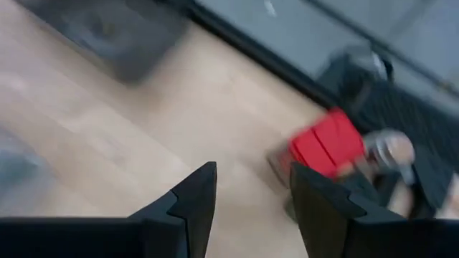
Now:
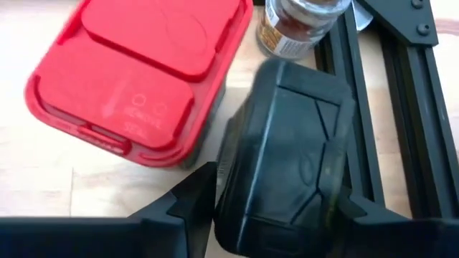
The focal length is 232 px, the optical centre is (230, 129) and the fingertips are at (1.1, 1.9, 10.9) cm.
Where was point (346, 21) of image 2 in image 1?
[400, 175]
